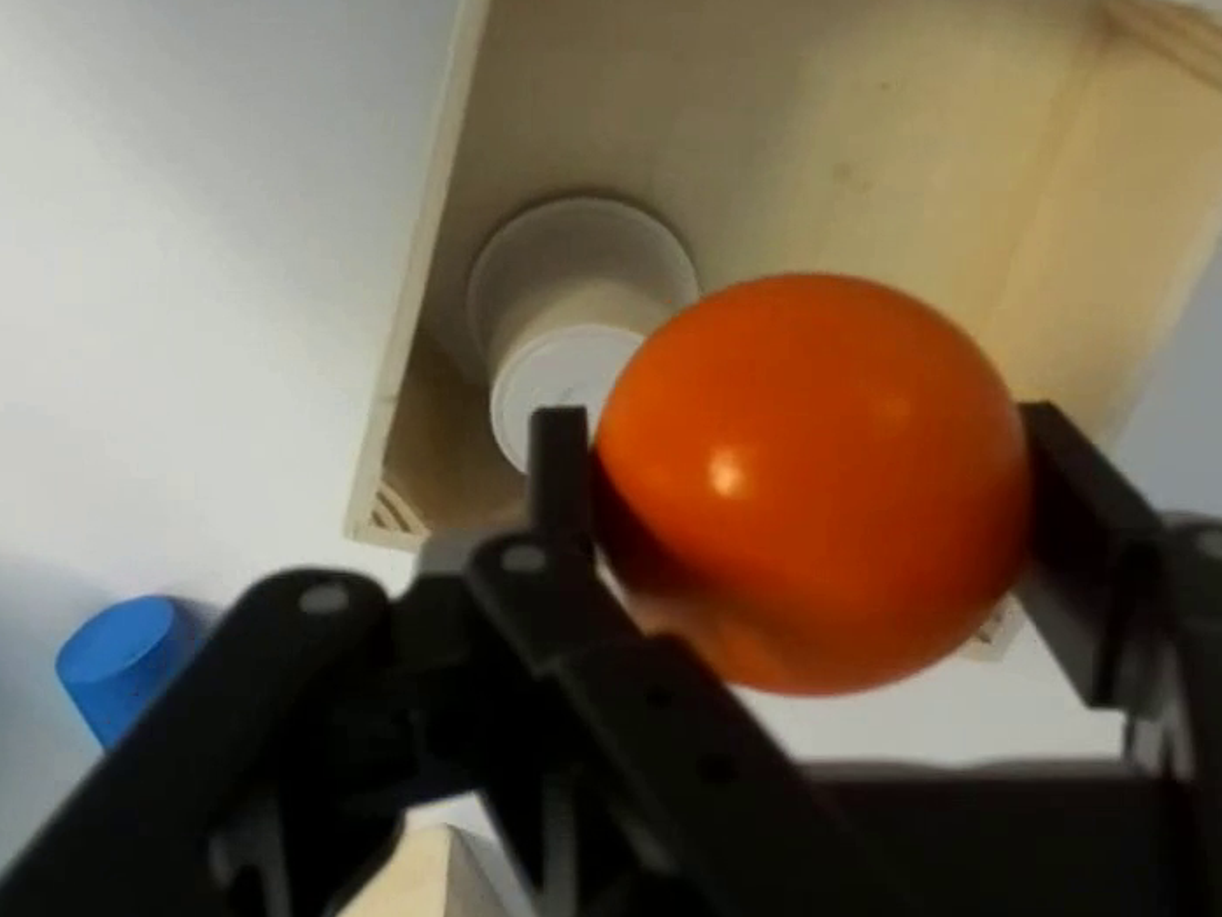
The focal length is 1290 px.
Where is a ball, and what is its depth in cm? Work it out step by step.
Location: (814, 484)
Edges: (794, 274), (835, 695)
Size in pixels = sqrt((835 - 794)^2 + (695 - 274)^2) = 423 px
Physical size: about 4.7 cm
Depth = focal length * physical size / size in pixels = 1290 * 4.7 / 423 = 14.3 cm
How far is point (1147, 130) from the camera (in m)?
0.239
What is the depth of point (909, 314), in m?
0.145
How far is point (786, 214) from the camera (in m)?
0.268
